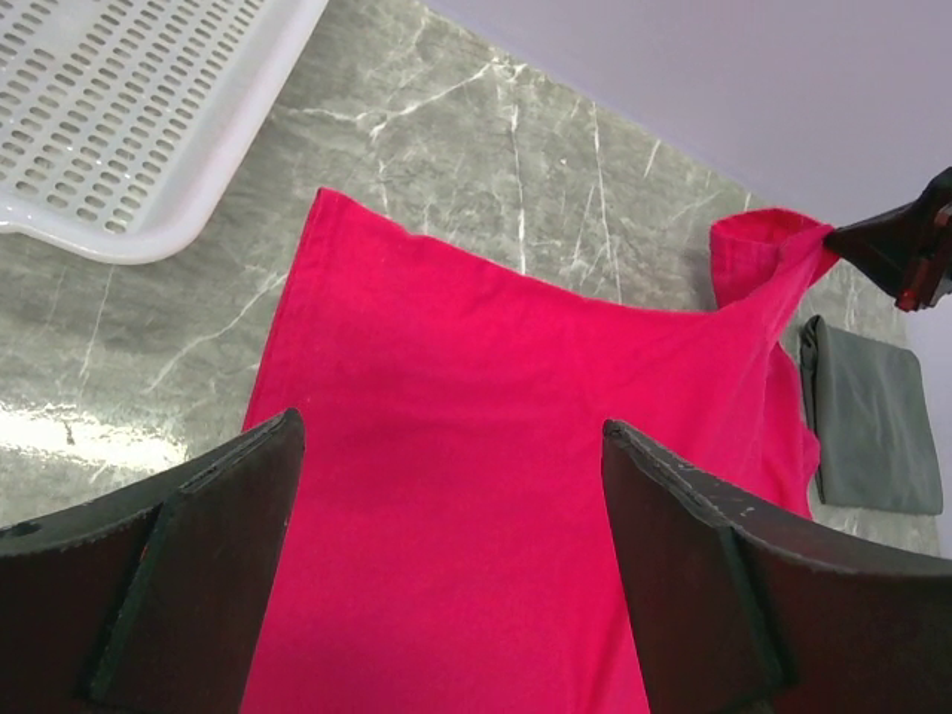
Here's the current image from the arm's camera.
To center on the white basket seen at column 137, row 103, the arm must translate left.
The lateral correction needed for the red fabric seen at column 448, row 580 is to the left.
